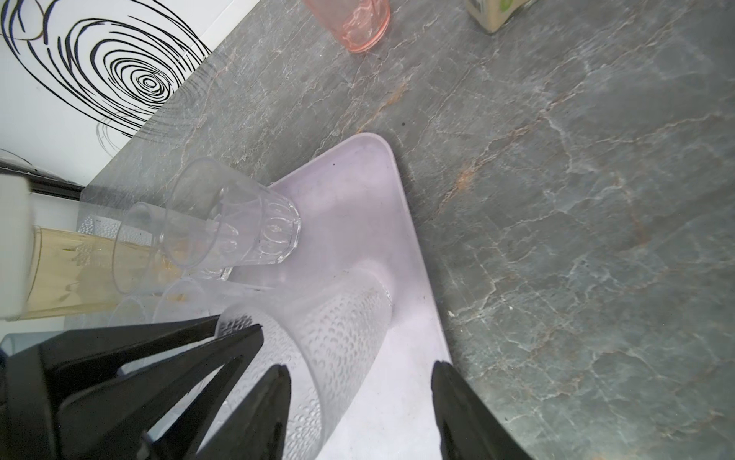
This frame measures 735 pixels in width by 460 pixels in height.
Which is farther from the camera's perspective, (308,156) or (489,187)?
(308,156)

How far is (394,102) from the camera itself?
23.4 centimetres

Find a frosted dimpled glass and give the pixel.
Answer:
[341,326]

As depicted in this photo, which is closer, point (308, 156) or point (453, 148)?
point (453, 148)

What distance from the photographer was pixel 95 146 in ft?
1.991

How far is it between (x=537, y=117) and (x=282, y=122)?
256mm

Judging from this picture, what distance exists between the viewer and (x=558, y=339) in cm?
15.1

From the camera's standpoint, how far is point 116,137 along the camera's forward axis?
0.594m

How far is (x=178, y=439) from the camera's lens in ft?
0.396

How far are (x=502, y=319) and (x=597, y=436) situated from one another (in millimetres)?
66

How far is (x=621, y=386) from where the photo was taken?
135 mm

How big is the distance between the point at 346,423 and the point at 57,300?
0.283 m

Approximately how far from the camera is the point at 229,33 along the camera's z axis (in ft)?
1.347

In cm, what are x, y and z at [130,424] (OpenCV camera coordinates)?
(-8.2, 6.6, 9.2)

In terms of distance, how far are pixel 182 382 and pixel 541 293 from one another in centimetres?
19.5

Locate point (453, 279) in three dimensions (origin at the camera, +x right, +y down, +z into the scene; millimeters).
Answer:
(68, 34, 184)

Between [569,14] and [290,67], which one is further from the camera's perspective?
[290,67]

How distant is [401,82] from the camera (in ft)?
0.766
